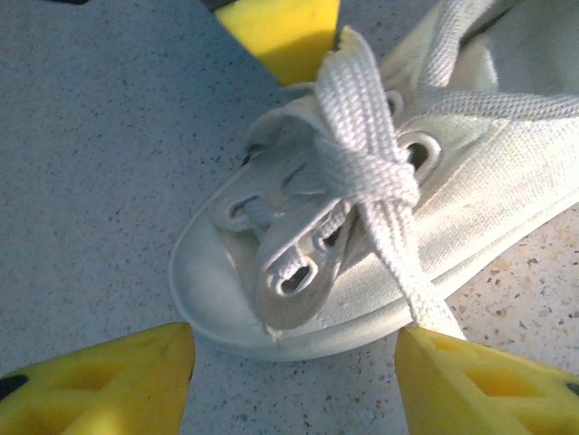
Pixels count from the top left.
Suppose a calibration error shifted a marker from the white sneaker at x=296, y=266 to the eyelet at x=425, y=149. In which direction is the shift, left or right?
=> Right.
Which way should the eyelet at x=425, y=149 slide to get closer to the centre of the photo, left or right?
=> Left.
